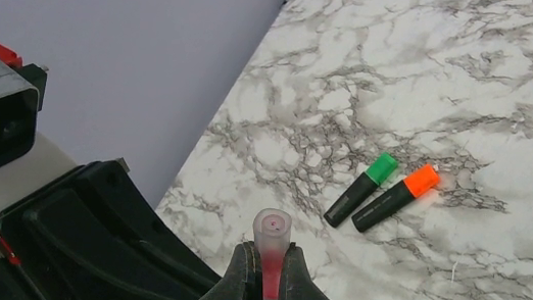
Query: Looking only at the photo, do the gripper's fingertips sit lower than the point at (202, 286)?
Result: No.
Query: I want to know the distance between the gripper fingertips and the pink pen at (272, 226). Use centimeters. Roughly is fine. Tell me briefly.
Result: Around 2 centimetres, I'd say.
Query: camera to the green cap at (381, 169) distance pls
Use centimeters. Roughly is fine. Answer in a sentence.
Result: The depth is 46 centimetres.
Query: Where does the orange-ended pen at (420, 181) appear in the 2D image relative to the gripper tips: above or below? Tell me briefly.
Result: In the 2D image, the orange-ended pen at (420, 181) is above the gripper tips.
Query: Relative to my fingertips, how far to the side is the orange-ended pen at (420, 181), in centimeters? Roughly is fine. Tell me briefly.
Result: About 15 centimetres right.
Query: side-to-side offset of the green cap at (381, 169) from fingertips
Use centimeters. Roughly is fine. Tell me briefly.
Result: Approximately 11 centimetres right.
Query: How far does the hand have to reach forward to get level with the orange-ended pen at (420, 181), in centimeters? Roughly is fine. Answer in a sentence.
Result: I'd say 21 centimetres.
